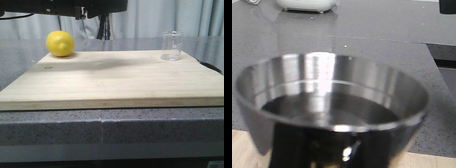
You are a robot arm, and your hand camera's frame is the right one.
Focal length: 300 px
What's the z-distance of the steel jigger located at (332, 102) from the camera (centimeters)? Approx. 12.8 cm
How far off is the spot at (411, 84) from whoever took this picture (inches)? Approx. 4.4 in
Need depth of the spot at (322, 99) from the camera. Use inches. Approx. 5.0 in
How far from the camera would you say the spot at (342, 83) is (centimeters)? Approx. 12.8 cm
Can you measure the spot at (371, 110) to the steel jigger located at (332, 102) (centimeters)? Approx. 1.7 cm
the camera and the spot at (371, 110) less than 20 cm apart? Yes
